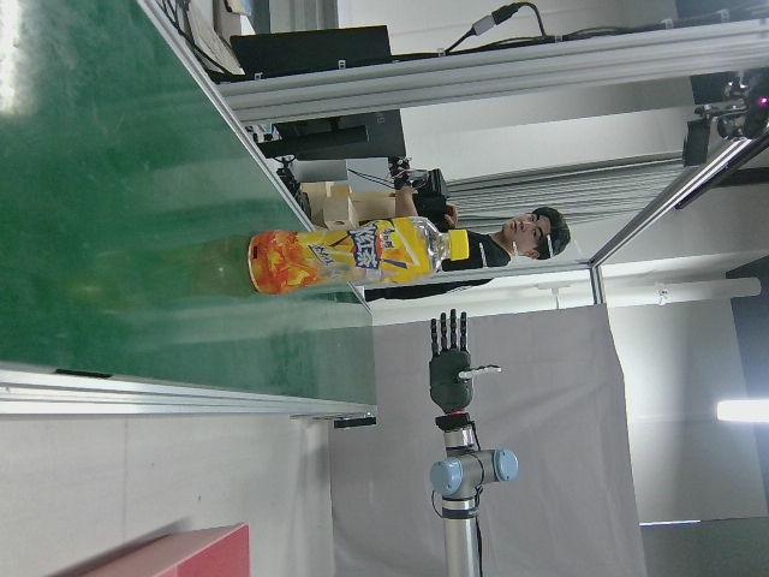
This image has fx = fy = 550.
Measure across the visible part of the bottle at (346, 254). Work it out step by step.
Physical span ≈ 24.2 cm
Edge pixels: (249, 264), (467, 243)
Apparent span = √((467 − 249)² + (264 − 243)²) = 219 px
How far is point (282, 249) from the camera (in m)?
0.55
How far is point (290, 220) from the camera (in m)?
0.73
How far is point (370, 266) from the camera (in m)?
0.56
